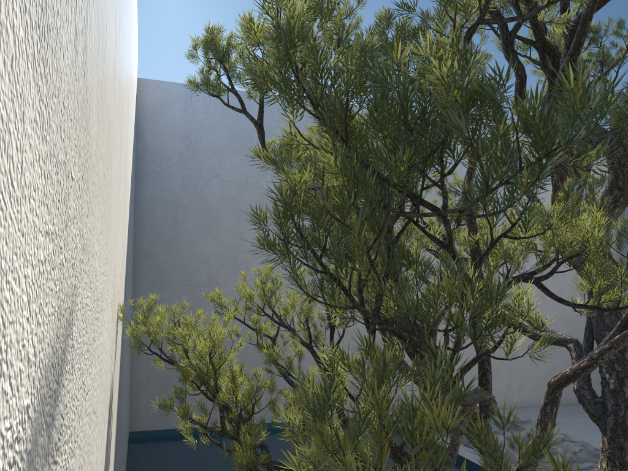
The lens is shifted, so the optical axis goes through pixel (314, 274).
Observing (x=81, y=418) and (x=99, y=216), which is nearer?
(x=81, y=418)

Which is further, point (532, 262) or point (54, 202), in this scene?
point (532, 262)

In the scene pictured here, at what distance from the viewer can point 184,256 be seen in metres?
4.32

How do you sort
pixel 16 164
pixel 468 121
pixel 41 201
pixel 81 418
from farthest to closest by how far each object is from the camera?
pixel 81 418
pixel 468 121
pixel 41 201
pixel 16 164

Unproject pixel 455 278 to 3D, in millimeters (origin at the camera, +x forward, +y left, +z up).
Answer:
(657, -172, -4)

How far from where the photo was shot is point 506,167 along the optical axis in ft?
1.79

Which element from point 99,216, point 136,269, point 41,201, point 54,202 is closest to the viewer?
point 41,201

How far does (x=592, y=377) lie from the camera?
18.1ft

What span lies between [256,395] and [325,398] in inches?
42.5

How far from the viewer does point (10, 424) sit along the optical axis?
301 millimetres

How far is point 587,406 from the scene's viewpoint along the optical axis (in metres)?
1.93

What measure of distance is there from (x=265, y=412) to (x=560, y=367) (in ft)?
9.89

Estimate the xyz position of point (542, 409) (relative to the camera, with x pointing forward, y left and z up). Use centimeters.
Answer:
(173, -73, -43)

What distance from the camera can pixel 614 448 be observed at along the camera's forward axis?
1833mm

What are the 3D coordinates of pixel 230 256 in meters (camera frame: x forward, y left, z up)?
(4.44, 0.68, 0.15)

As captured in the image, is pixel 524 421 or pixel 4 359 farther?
pixel 524 421

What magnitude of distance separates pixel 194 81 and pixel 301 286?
1102 mm

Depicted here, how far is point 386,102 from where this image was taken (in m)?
0.64

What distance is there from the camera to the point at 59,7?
0.43m

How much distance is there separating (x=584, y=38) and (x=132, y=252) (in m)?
3.15

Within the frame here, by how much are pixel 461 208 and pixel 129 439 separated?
4119mm

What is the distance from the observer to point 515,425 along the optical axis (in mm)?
4423

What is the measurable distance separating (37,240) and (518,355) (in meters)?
5.41
